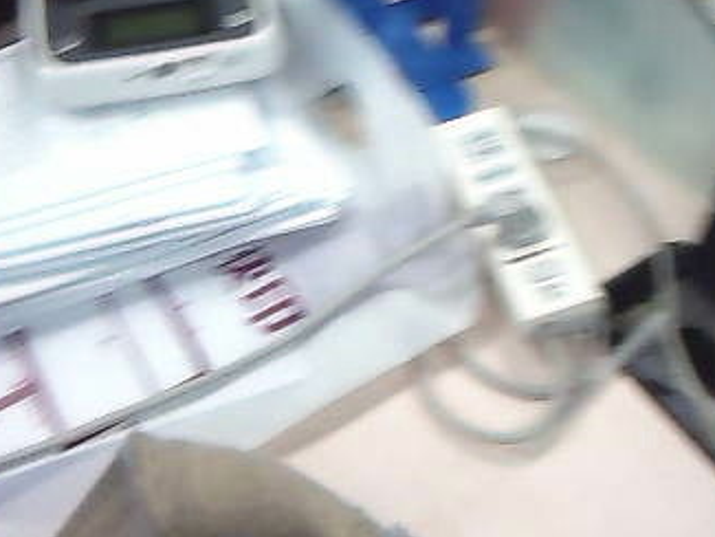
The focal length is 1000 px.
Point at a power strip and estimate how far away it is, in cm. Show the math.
Pixel: (548, 289)
Endpoints: (487, 243), (560, 207)
Size in the image = sqrt((560 - 487)^2 + (243 - 207)^2) = 81 px
Actual size ≈ 5.8 cm
Depth = focal length * actual size / size in the image = 1000 * 5.8 / 81 = 71.6 cm
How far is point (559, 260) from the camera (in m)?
0.668
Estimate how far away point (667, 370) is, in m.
0.666
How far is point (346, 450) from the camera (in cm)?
62.2
